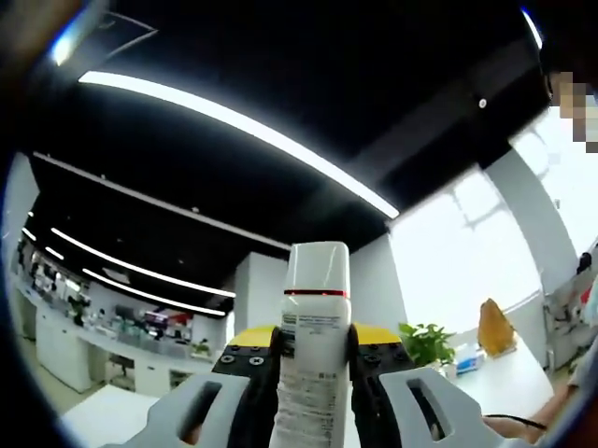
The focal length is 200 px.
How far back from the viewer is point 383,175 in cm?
232.5

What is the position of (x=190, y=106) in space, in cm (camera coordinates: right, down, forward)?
(-96.2, -104.2, 113.3)

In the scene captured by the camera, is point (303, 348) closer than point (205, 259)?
Yes

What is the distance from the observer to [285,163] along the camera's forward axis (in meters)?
2.171

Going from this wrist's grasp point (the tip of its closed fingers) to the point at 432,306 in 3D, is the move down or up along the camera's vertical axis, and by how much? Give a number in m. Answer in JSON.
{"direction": "down", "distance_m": 0.839}

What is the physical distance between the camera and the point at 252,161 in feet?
6.885

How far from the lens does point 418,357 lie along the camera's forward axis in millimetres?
696

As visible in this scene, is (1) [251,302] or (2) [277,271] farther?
(2) [277,271]

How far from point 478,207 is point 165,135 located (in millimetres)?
3867

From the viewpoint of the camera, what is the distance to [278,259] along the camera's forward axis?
3.454 metres

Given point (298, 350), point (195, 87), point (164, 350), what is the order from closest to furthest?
point (298, 350) < point (195, 87) < point (164, 350)

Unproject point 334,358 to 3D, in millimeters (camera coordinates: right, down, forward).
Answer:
(14, 69, 95)

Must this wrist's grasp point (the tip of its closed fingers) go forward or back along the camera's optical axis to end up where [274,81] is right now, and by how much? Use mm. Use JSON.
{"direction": "forward", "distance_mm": 1263}

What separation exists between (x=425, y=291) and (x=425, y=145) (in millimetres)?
1847

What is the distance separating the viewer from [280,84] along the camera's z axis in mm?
1416

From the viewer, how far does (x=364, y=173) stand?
7.558 feet

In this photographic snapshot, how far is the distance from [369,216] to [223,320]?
4545 millimetres

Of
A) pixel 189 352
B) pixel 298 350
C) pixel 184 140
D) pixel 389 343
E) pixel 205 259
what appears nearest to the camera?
pixel 389 343

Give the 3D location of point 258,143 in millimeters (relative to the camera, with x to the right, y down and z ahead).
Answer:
(-549, -999, 1929)

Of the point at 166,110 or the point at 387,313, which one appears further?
the point at 387,313

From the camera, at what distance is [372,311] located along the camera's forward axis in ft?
8.708

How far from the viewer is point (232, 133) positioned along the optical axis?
1.780 metres

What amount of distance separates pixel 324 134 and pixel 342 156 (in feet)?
1.128

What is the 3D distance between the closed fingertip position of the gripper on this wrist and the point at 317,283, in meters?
0.030

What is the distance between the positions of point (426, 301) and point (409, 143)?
1.957 meters

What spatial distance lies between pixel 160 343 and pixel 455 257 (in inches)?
176.46

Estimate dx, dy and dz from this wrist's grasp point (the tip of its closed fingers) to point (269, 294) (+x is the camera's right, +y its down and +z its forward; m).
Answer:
(-0.626, 0.883, 2.888)
